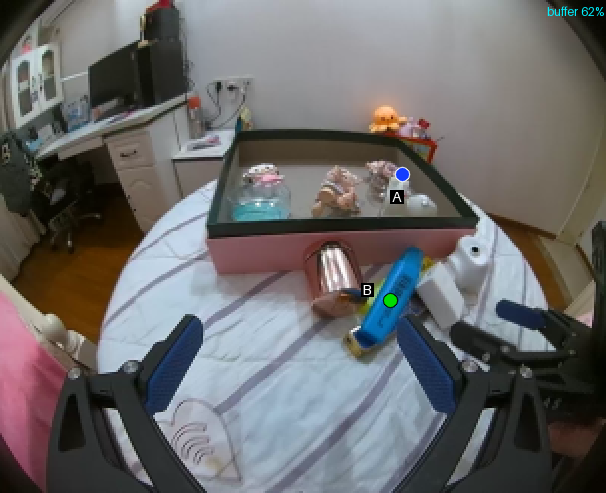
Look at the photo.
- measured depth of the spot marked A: 0.35 m
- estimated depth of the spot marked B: 0.17 m
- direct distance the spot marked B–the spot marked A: 0.27 m
